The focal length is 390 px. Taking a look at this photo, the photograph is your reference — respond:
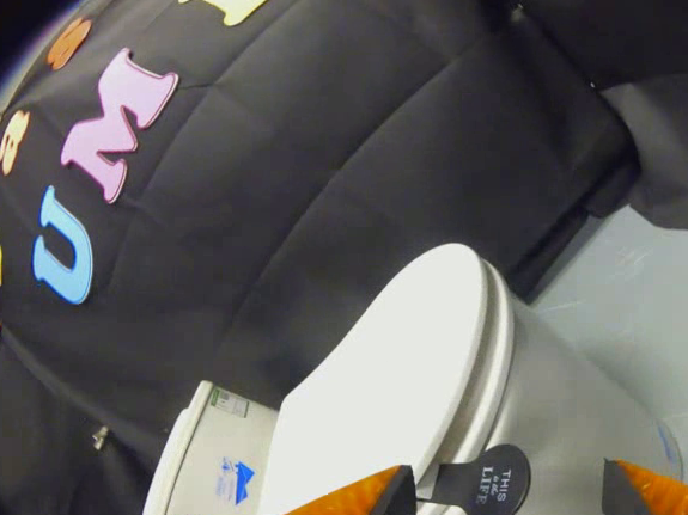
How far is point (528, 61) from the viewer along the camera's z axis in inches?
23.98

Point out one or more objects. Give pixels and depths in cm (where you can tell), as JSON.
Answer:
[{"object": "closed toilet lid", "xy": [387, 390]}, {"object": "tank", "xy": [207, 461], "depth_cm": 45.1}]

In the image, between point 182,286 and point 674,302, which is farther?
point 182,286

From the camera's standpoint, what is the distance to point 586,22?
0.473 metres

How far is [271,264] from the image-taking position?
0.834 metres

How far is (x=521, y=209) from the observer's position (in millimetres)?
723

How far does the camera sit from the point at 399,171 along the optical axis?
0.726 meters

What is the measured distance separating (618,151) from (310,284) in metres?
0.732

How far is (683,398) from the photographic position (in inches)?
14.10

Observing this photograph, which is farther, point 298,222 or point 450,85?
point 298,222

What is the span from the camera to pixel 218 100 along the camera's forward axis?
722 millimetres

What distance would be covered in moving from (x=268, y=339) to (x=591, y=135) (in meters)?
0.872

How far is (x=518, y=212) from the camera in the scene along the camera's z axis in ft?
2.381

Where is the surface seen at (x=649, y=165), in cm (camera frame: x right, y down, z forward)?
(59.7, -25.2, 61.5)

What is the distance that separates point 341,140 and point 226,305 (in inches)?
18.83

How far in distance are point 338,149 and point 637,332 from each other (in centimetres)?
66.2

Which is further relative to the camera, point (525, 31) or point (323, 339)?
point (323, 339)

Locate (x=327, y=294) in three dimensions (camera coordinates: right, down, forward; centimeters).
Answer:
(-3.7, 8.8, 84.3)
